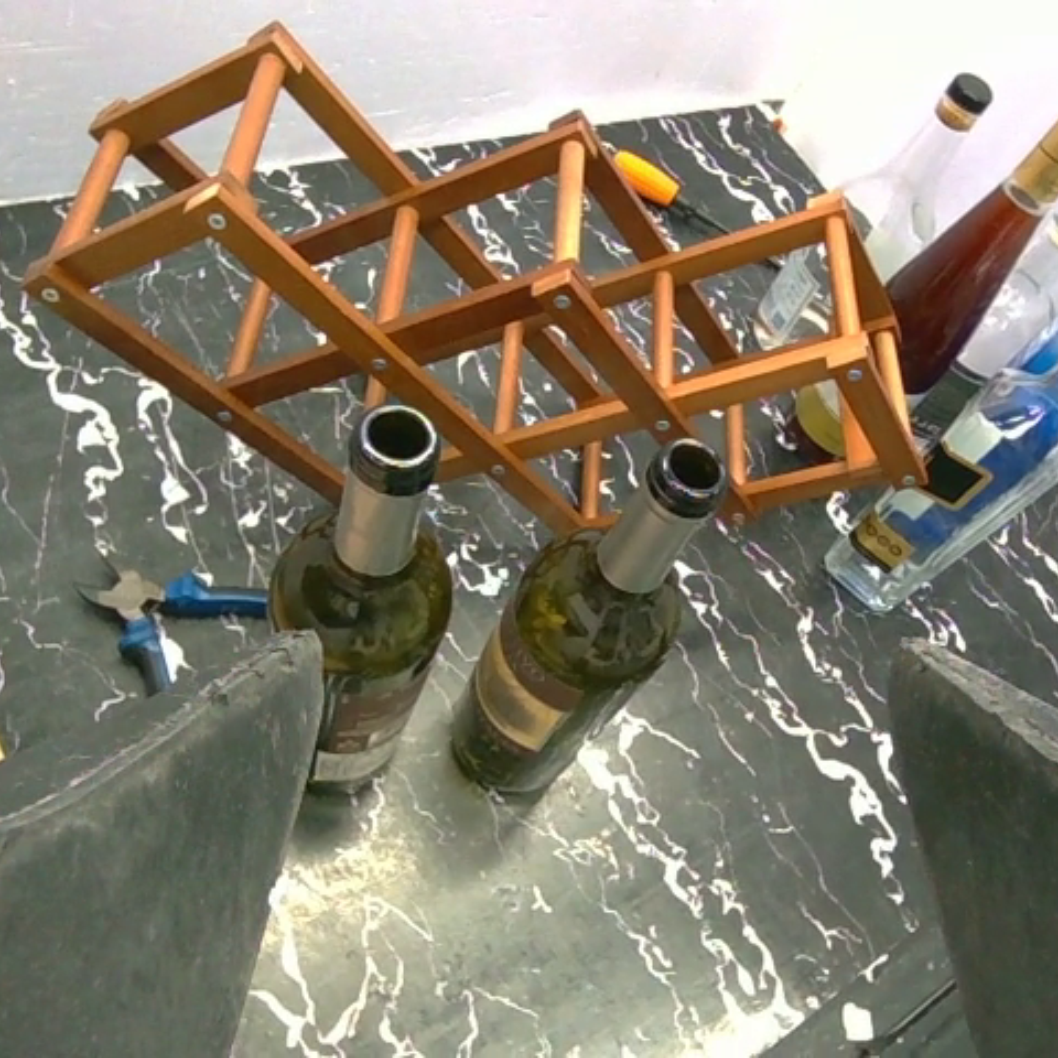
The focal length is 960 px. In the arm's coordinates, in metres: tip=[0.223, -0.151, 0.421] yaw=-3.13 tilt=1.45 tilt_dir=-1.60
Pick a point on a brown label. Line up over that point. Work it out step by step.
Brown label: at (532, 699)
Spot straight below the gripper: (344, 986)
Offset right in the image ≈ 0.054 m
Offset up in the image ≈ 0.105 m
Image right, in the arm's axes = (cos(yaw), sin(yaw)) = (cos(-3.13), sin(-3.13)) = (-1.000, -0.012)
Image up, in the arm's axes = (-sin(yaw), cos(yaw)) = (0.012, -1.000)
Move = offset right × image right + offset up × image up = 0.054 × (-1.000, -0.012) + 0.105 × (0.012, -1.000) = (-0.053, -0.106) m
Goal = tip + move = (0.223, -0.151) + (-0.053, -0.106) = (0.170, -0.257) m
Distance to move = √((-0.053)² + (-0.106)²) = 0.119 m
Lined up before the move (within 0.02 m)? 0.119 ≥ 0.02, so no
